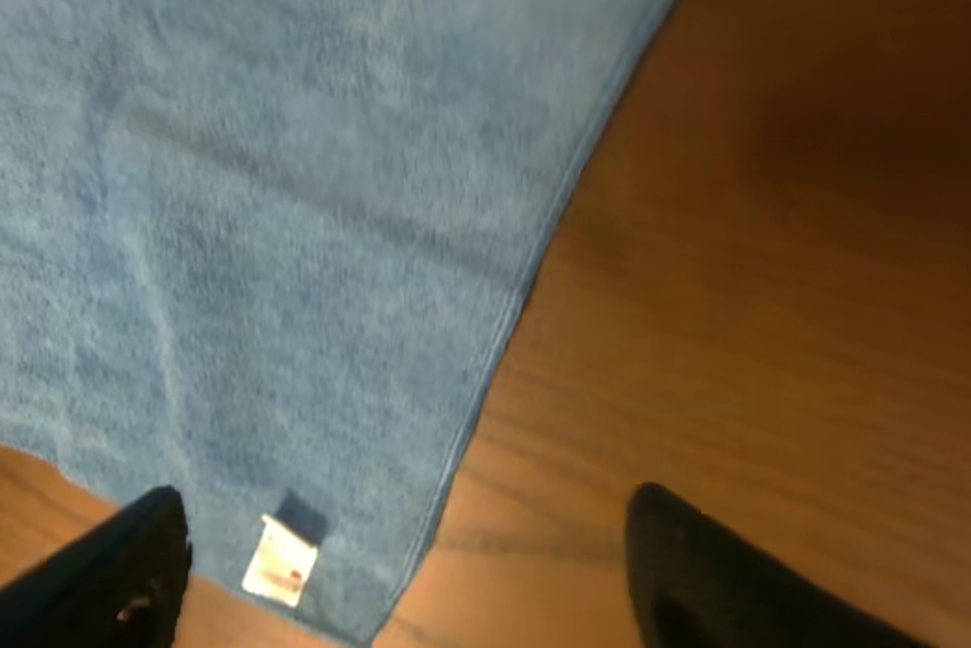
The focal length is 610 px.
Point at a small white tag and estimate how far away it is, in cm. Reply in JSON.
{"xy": [278, 572], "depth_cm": 22.5}
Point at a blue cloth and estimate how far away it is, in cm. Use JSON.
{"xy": [190, 192], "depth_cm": 20.4}
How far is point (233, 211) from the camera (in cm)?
20.1
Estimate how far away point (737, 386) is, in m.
0.169
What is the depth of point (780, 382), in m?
0.166
